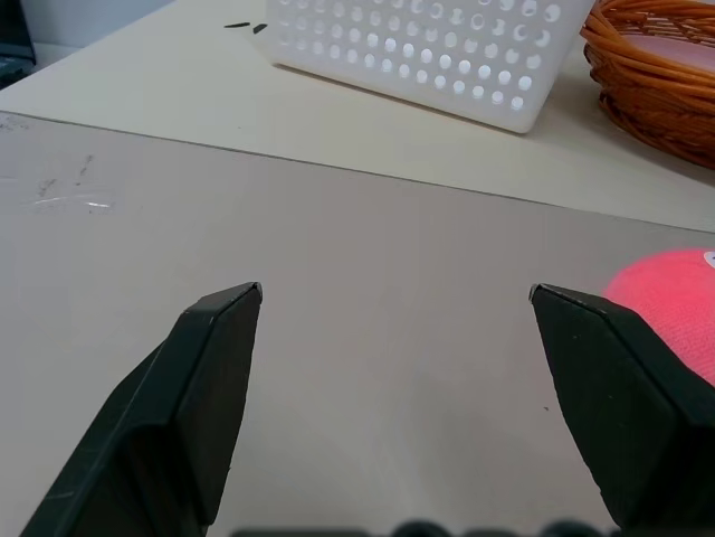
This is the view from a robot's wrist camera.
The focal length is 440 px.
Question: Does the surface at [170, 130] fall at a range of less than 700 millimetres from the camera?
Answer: Yes

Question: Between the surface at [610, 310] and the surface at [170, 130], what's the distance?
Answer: 268 millimetres

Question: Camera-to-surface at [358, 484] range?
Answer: 131 millimetres

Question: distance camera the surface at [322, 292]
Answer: 191 millimetres

